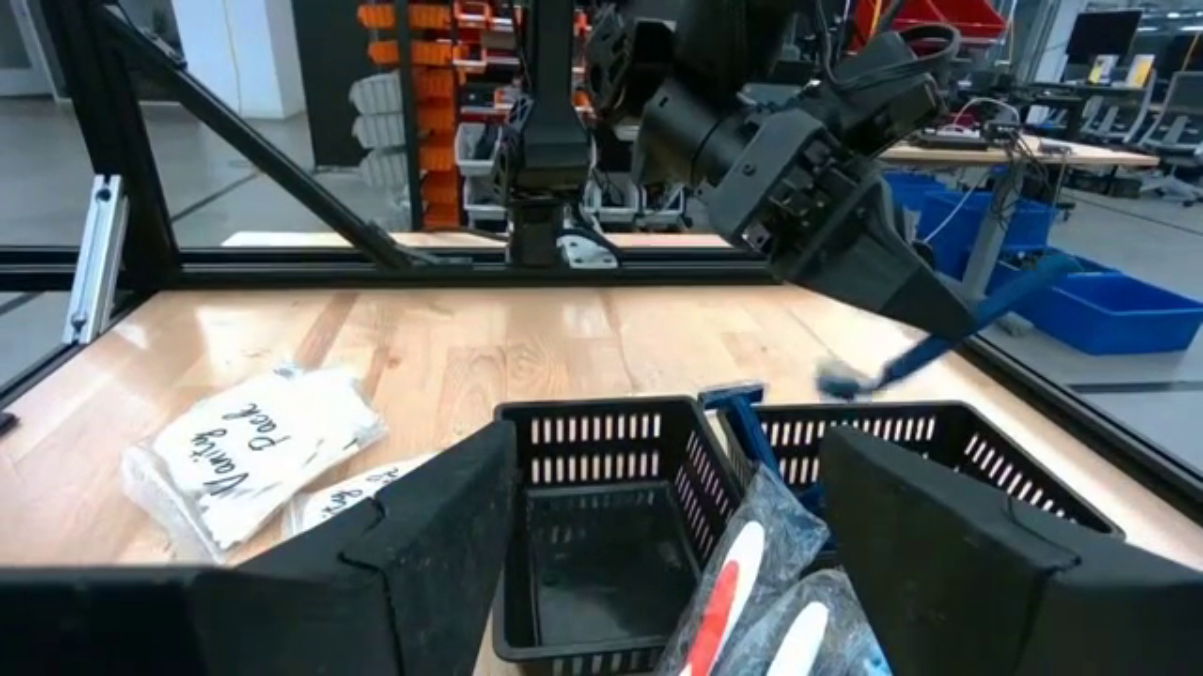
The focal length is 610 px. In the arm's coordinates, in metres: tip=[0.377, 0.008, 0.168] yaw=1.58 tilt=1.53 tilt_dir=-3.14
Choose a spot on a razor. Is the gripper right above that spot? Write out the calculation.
Razor: at (940, 346)
Spot straight below the gripper: below the image
Gap right in the image ≈ 0.139 m
Gap up in the image ≈ 0.155 m
Image right, in the arm's axes = (cos(yaw), sin(yaw)) = (cos(1.58), sin(1.58)) = (-0.009, 1.000)
Image up, in the arm's axes = (-sin(yaw), cos(yaw)) = (-1.000, -0.009)
Move = gap right × image right + gap up × image up = 0.139 × (-0.009, 1.000) + 0.155 × (-1.000, -0.009) = (-0.156, 0.138) m
New position = tip + move = (0.377, 0.008) + (-0.156, 0.138) = (0.221, 0.146) m
Length of the move = √((-0.156)² + 0.138²) = 0.208 m
Lined up (within 0.02 m)? 0.208 ≥ 0.02, so no
